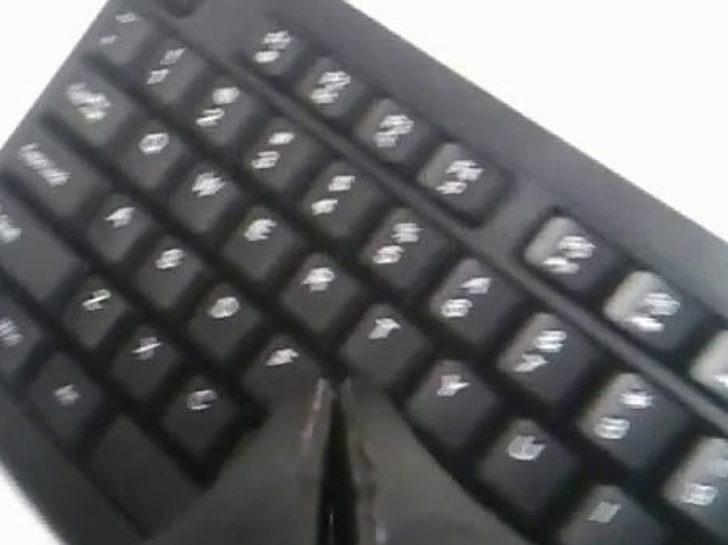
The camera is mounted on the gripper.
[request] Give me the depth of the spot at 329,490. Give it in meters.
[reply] 0.100 m.
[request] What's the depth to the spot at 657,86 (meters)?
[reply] 0.183 m.
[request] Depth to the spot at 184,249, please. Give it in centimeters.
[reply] 18.7 cm.
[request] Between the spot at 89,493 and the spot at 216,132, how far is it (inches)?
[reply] 3.7 in.
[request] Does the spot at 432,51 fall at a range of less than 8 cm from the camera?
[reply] Nope.
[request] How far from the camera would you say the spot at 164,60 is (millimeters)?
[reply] 197 mm.
